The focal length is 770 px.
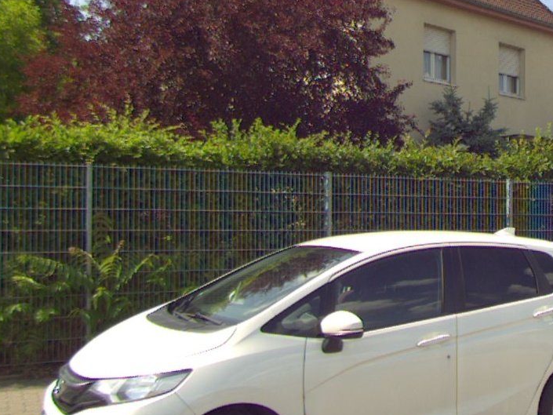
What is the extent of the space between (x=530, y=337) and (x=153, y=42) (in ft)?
30.7

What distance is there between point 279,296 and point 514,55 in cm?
1941

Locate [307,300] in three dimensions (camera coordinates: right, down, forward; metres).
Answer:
(0.19, 0.51, 4.53)

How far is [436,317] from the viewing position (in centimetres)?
481

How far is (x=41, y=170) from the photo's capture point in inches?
330

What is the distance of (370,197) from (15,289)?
4.39 meters

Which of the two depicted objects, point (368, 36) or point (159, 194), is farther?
point (368, 36)

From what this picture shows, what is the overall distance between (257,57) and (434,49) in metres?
7.76

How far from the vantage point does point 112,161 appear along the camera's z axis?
8.33m

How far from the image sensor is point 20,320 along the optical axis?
789cm

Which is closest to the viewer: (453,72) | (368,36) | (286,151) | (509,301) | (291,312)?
(291,312)

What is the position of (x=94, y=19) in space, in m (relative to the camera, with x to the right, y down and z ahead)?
(-2.93, -3.00, 13.67)

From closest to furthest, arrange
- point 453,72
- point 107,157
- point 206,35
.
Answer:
point 107,157 → point 206,35 → point 453,72

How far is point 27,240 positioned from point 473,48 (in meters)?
15.3

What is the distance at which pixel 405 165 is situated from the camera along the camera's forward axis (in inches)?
382

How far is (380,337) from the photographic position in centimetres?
466

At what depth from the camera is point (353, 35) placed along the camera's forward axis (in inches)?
557

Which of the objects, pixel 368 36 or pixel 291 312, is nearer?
pixel 291 312

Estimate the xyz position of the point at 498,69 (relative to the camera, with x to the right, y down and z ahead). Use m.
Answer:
(6.42, -3.88, 21.70)

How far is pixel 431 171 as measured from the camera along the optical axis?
9.71 metres

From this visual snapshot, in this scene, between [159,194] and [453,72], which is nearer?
[159,194]

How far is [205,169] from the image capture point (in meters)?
8.86

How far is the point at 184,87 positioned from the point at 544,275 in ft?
28.8
